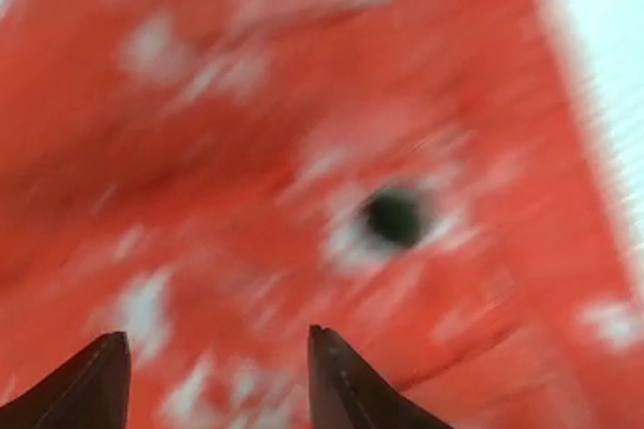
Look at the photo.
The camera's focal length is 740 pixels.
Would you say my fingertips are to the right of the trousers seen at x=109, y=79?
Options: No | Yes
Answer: Yes
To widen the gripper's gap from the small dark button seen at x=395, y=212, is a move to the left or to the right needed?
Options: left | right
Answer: left
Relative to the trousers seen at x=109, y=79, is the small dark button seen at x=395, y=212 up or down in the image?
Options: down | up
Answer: down
